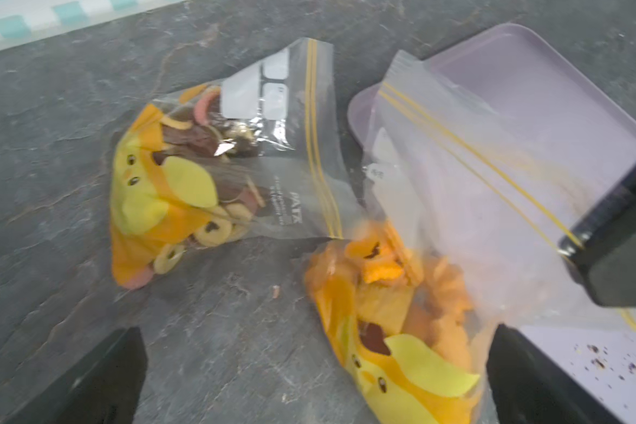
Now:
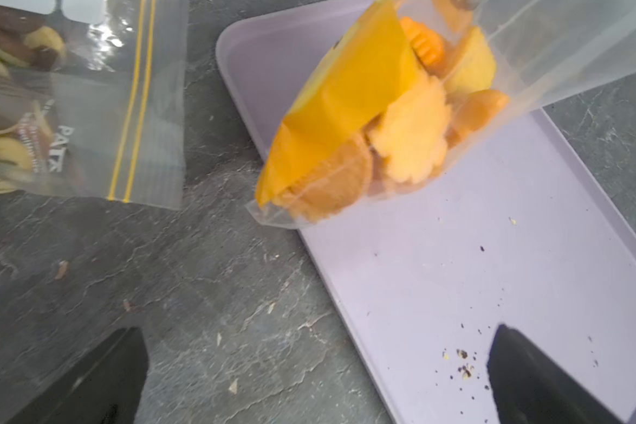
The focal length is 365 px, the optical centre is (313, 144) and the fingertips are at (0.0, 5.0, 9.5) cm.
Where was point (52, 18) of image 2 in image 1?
[258, 120]
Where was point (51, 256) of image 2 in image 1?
[268, 282]
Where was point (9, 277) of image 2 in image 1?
[245, 298]
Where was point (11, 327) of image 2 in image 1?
[254, 332]
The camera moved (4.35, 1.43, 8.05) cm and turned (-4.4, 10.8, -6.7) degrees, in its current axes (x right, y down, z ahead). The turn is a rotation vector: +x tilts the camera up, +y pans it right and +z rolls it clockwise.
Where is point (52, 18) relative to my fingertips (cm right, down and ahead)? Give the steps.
Same point in image 1: (258, 120)
Lens distortion: small
With the camera's turn undone = (258, 120) rotated by (4.4, -10.8, 6.7) degrees = (189, 79)
Parallax in x = 189 - 52 = 137 px
Pixels from centre = 189 - 313 = -124 px
Depth = (focal length × move right - pixels from centre × move ahead) / parallax = (365 × 4.35 - (-124) × 8.05) / 137 = (1587.75 - (-998.2)) / 137 = 2585.95 / 137 = 18.9 cm
Right of the camera ≈ -13.6 cm
Down from the camera ≈ -6.1 cm
Offset = (right, down, depth) - fingertips = (-13.6, -6.1, 18.9) - (0.0, 5.0, 9.5) = (-13.6, -11.1, 9.4) cm
Would the fingertips close on that exact spot? no
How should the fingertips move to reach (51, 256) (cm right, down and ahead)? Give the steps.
Same point in image 1: (268, 282)
Lens distortion: small
With the camera's turn undone = (268, 282) rotated by (4.4, -10.8, 6.7) degrees = (183, 246)
Parallax in x = 183 - 51 = 132 px
Pixels from centre = 183 - 313 = -130 px
Depth = (focal length × move right - pixels from centre × move ahead) / parallax = (365 × 4.35 - (-130) × 8.05) / 132 = (1587.75 - (-1046.5)) / 132 = 2634.25 / 132 = 20.0 cm
Right of the camera ≈ -14.4 cm
Down from the camera ≈ 5.7 cm
Offset = (right, down, depth) - fingertips = (-14.4, 5.7, 20.0) - (0.0, 5.0, 9.5) = (-14.4, 0.7, 10.5) cm
Would the fingertips close on that exact spot? no
